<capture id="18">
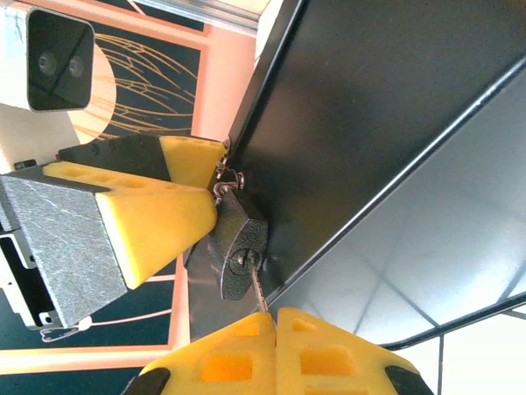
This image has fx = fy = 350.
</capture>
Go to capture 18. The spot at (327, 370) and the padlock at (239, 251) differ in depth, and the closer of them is the spot at (327, 370).
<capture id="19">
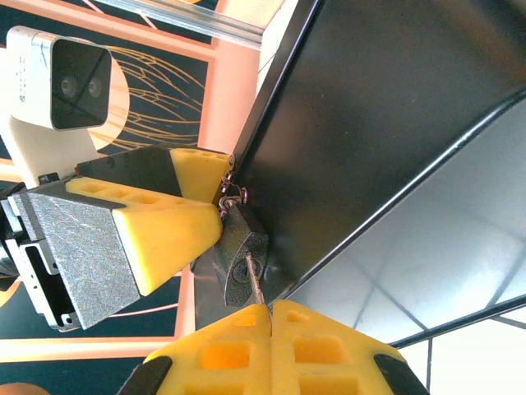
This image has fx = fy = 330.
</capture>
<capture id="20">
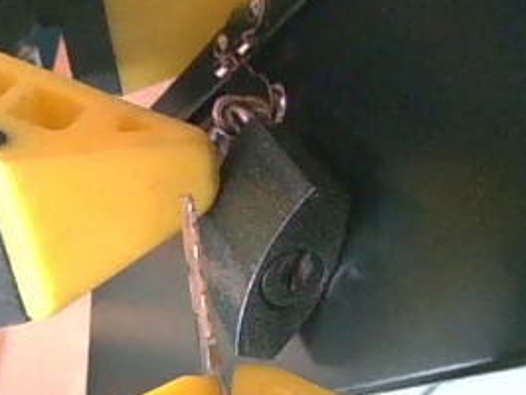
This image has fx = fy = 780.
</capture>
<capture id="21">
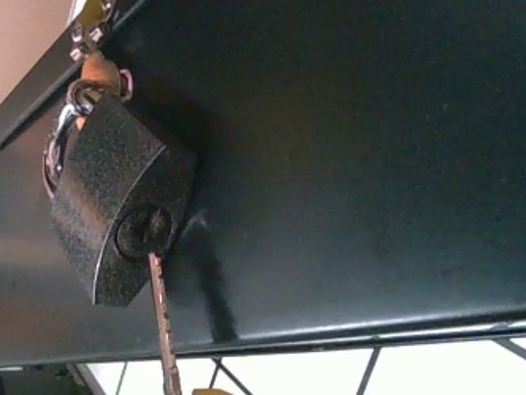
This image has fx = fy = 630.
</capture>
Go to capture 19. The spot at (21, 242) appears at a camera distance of 14.2 centimeters.
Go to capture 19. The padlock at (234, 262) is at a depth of 12.8 centimeters.
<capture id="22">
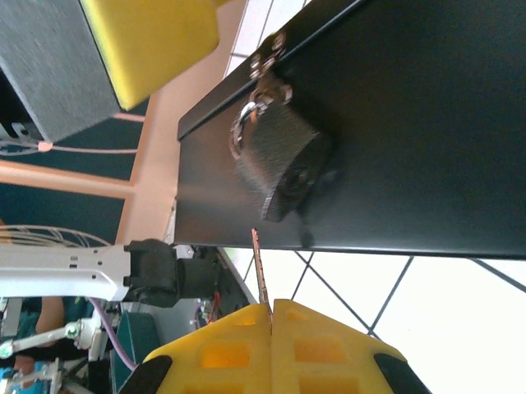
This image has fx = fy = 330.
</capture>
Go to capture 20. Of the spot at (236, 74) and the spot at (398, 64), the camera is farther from the spot at (236, 74).
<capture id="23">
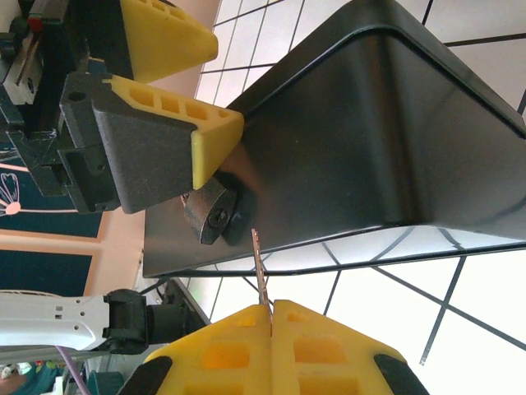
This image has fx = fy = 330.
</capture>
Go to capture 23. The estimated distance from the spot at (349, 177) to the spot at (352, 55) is 4.3 centimeters.
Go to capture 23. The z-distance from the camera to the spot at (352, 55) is 11.3 centimeters.
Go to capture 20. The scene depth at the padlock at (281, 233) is 12.8 centimeters.
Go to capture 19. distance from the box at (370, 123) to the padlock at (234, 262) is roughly 7.4 centimeters
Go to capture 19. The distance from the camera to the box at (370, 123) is 8.3 centimeters.
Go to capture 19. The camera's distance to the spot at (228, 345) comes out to 7.1 centimeters.
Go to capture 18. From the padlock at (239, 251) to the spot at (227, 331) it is 6.1 centimeters.
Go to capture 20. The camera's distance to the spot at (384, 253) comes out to 11.8 centimeters.
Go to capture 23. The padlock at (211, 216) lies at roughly 16.6 centimeters from the camera.
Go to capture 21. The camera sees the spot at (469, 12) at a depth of 7.5 centimeters.
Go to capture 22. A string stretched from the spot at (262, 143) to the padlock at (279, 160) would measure 1.3 centimeters.
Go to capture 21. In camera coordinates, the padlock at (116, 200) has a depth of 10.7 centimeters.
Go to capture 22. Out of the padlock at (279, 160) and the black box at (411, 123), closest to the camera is the black box.
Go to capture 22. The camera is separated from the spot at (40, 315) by 112.9 centimeters.
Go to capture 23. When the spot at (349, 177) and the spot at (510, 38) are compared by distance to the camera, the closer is the spot at (349, 177).
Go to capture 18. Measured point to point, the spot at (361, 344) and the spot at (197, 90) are 78.0 centimeters apart.
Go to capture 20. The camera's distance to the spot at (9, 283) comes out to 12.8 centimeters.
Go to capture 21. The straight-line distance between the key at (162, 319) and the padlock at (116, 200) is 2.2 centimeters.
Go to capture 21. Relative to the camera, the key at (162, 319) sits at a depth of 10.6 centimeters.
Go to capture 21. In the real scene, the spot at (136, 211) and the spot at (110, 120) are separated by 2.1 centimeters, point to point.
